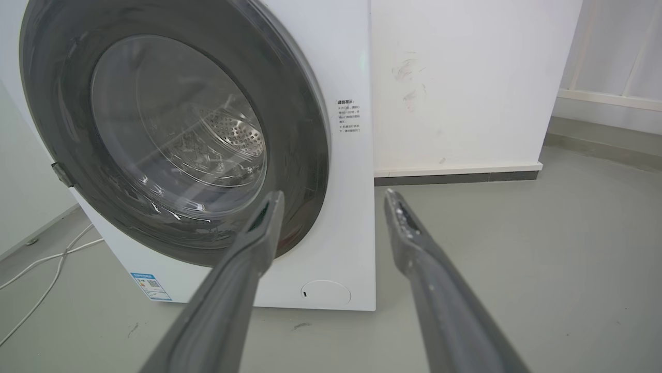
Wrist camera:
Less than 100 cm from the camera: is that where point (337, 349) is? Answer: Yes
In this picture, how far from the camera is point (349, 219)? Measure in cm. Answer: Estimated at 46.9 cm.
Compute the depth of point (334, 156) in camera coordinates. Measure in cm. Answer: I'd say 40.2 cm.
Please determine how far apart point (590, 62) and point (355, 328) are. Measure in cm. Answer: Somewhere around 161.1 cm.
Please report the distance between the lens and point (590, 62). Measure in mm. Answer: Close to 1152 mm.
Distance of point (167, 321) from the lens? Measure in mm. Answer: 687 mm.
